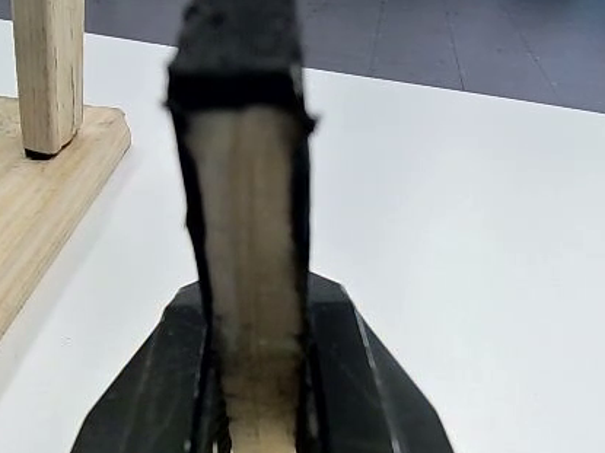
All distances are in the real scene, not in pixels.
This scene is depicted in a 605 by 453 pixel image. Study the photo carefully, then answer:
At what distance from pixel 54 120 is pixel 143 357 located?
0.651 feet

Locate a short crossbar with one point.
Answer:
(244, 171)

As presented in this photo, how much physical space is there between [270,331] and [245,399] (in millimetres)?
15

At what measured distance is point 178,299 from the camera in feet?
0.24

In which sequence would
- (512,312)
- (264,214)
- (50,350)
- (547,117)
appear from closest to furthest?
(264,214), (50,350), (512,312), (547,117)

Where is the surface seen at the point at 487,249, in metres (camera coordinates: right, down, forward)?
(0.092, 0.012, 0.229)

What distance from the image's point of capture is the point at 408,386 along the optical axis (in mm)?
61

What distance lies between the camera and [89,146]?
0.745 feet

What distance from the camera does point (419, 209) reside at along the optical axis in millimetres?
248

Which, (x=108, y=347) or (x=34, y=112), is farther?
(x=34, y=112)

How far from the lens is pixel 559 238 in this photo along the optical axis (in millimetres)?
241

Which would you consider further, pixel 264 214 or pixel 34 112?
pixel 34 112

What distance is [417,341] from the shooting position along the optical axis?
185 mm

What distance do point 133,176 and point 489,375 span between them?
202 millimetres

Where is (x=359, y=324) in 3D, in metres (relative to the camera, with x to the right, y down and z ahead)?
(0.009, 0.016, 0.070)

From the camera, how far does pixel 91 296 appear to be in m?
0.18

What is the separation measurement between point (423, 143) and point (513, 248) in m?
0.10

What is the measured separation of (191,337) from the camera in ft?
0.21
